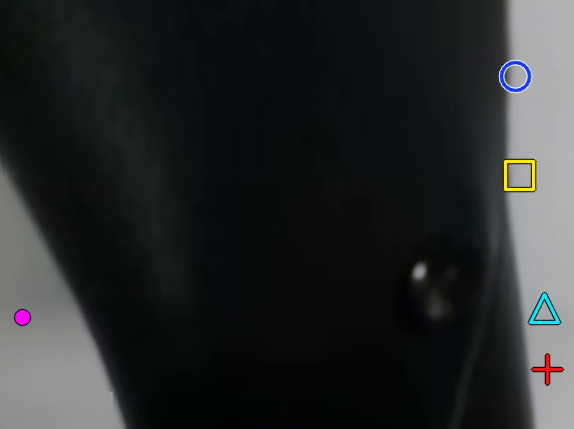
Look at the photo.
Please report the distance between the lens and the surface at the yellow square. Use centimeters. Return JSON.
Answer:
{"answer_cm": 22.5}
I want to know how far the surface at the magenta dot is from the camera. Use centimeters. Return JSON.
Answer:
{"answer_cm": 25.9}
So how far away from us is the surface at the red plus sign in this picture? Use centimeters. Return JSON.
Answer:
{"answer_cm": 24.6}
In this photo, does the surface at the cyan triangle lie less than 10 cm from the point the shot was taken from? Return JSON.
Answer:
{"answer": false}
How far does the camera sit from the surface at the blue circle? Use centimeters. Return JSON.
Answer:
{"answer_cm": 21.6}
